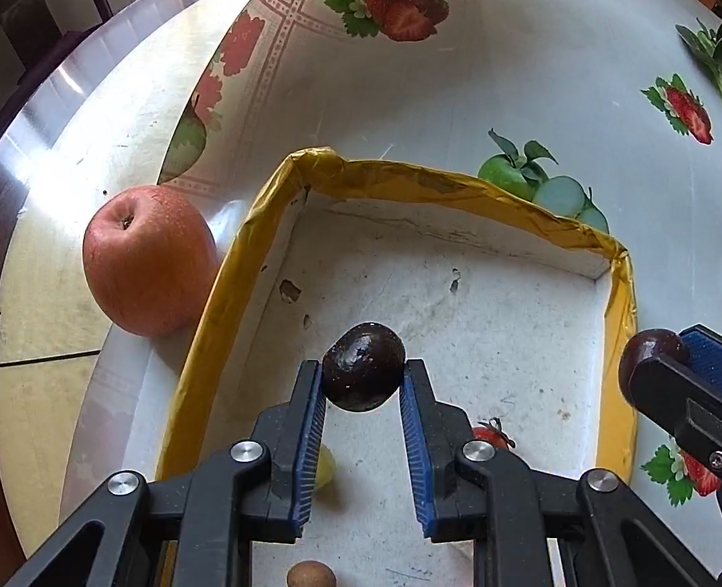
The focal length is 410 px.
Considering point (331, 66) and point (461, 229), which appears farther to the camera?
point (331, 66)

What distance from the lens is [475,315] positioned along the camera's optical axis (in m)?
0.210

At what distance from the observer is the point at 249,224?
16.9 centimetres

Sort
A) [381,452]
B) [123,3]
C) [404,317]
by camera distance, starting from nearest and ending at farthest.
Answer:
1. [381,452]
2. [404,317]
3. [123,3]

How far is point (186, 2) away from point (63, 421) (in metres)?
0.463

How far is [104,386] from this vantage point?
0.188 metres

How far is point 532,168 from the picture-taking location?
23.0 centimetres

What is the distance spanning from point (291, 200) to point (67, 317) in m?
0.188

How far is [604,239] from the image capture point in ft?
0.620

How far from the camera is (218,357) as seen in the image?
0.166 m

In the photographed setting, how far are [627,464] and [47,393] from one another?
341 mm

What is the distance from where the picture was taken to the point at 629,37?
249 mm

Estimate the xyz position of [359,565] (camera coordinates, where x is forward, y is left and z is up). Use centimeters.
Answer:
(16.5, 0.0, -13.0)

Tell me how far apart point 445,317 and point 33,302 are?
292mm

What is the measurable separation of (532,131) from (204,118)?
203 millimetres

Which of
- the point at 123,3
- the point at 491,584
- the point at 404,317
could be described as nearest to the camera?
the point at 491,584

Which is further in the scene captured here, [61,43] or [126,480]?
[61,43]

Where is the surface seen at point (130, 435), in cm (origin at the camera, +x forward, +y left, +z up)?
(18.7, 12.2, -7.8)

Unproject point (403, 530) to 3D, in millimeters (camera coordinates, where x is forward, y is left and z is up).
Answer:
(173, -20, -113)

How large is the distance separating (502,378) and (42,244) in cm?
34.1

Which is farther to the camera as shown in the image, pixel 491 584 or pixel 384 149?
pixel 384 149

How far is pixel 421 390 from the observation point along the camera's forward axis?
0.107 meters

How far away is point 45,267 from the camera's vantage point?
25.0 cm
